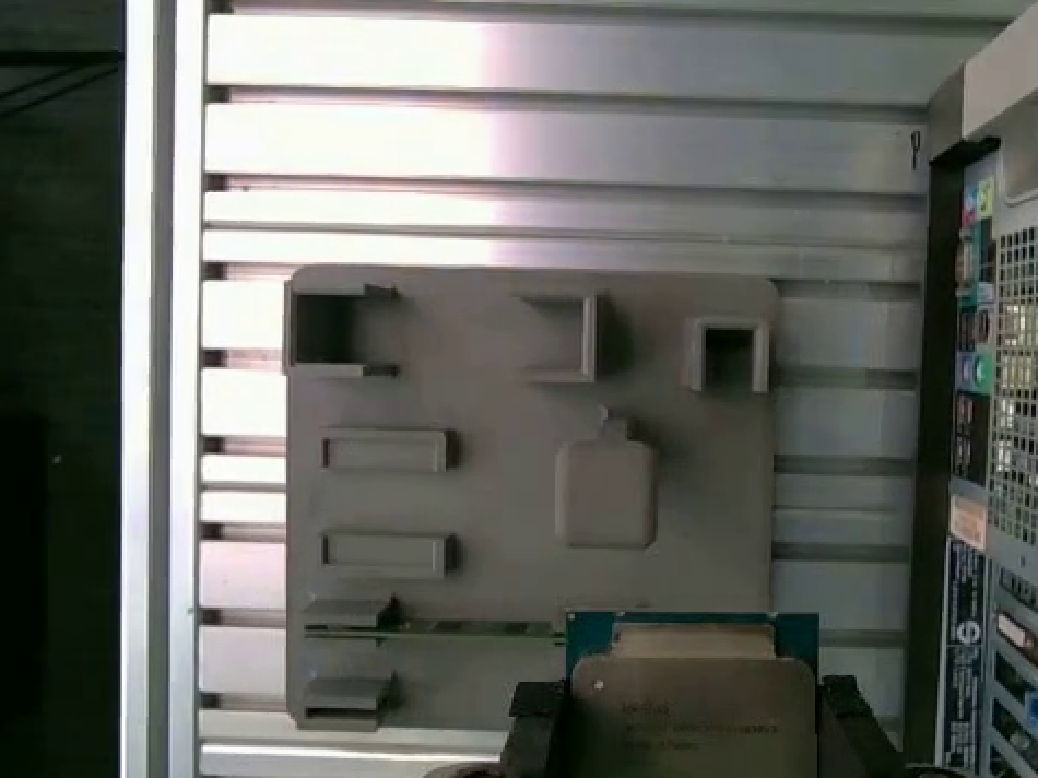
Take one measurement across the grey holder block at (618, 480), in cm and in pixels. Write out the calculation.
True size ≈ 2.9 cm
Endpoints: (556, 480), (656, 480)
Apparent size = 656 - 556 = 100 px
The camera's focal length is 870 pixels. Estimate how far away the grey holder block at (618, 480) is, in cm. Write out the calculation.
Distance = focal length * true size / apparent size = 870 * 2.9 / 100 = 25.2 cm
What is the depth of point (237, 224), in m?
0.40
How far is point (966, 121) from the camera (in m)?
0.33
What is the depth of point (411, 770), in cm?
39.9
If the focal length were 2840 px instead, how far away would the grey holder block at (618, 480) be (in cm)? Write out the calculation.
Distance = focal length * true size / apparent size = 2840 * 2.9 / 100 = 82.4 cm
